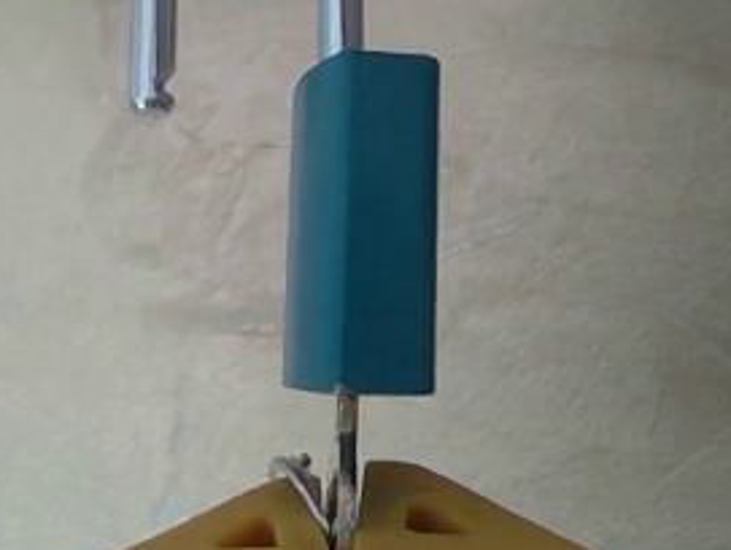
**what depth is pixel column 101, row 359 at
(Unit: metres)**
0.192 metres

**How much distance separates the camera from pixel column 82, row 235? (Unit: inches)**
7.9 inches

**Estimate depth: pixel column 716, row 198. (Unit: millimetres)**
119 millimetres

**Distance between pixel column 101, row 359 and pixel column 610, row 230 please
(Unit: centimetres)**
10.2 centimetres

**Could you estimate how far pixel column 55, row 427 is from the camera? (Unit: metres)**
0.200 metres

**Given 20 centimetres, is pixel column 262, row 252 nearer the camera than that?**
yes

